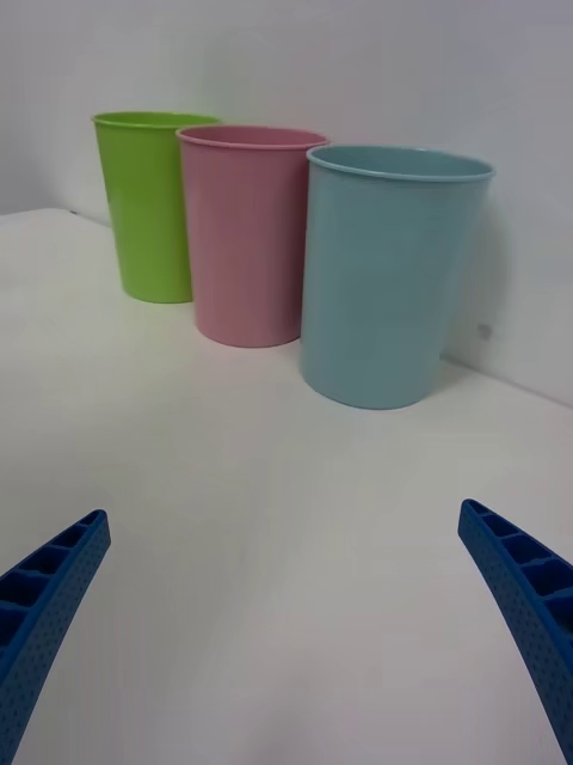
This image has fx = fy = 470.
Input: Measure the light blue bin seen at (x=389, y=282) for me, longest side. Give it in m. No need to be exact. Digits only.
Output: 0.27
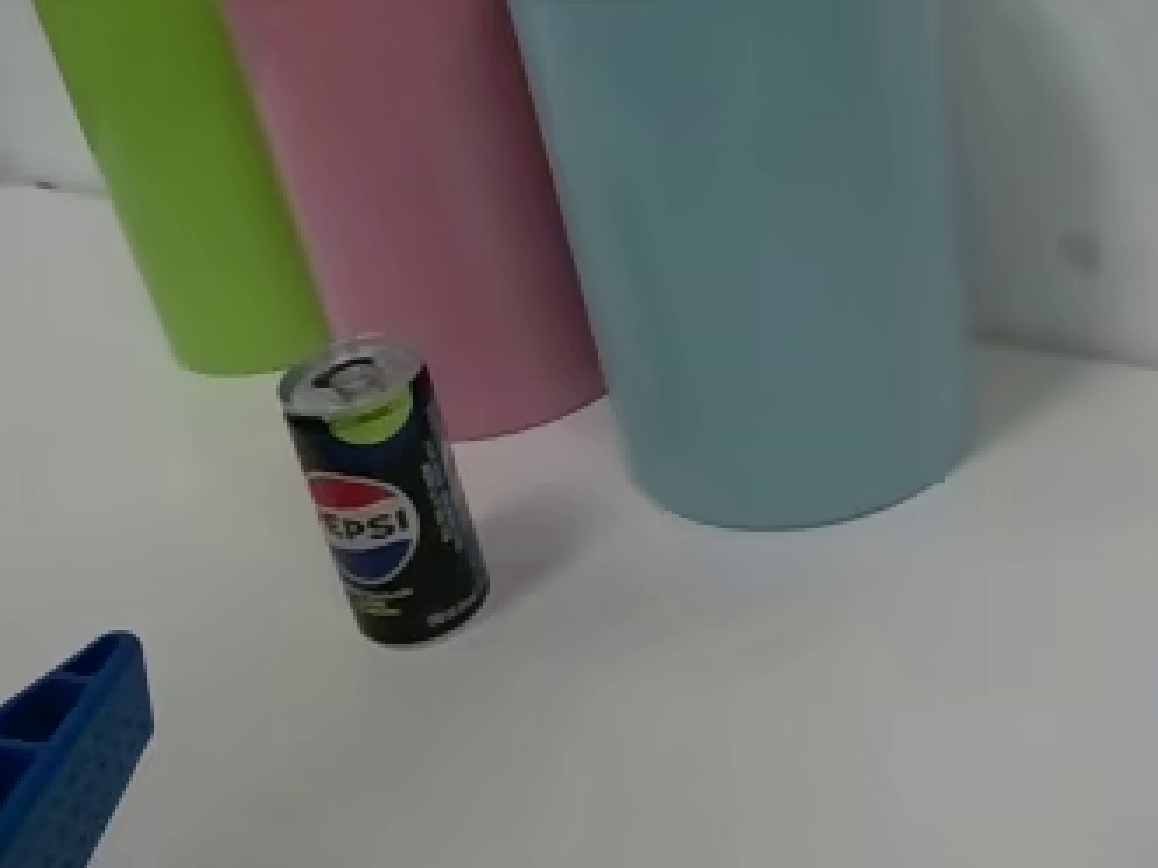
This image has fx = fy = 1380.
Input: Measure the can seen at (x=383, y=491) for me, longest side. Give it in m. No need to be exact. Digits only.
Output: 0.11
